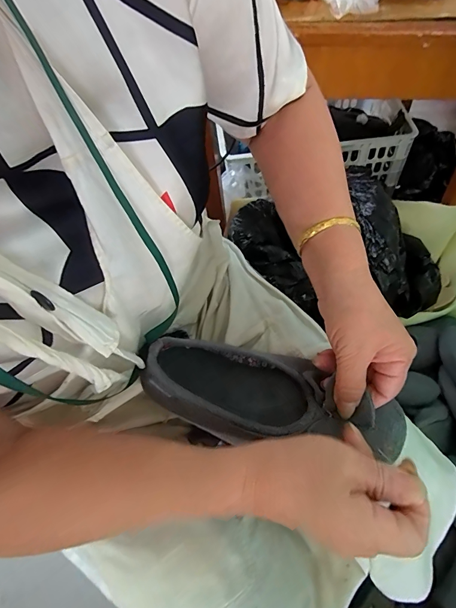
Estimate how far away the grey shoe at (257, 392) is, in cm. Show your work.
Edge pixels: (140, 379), (406, 427)
Physical span parallel to the image plane ≈ 24.3 cm
Apparent span = √((406 − 140)² + (427 − 379)²) = 270 px
Focal length ≈ 350 px
Distance = focal length × physical span ÷ apparent span = 350 × 24.3 ÷ 270 = 31.5 cm
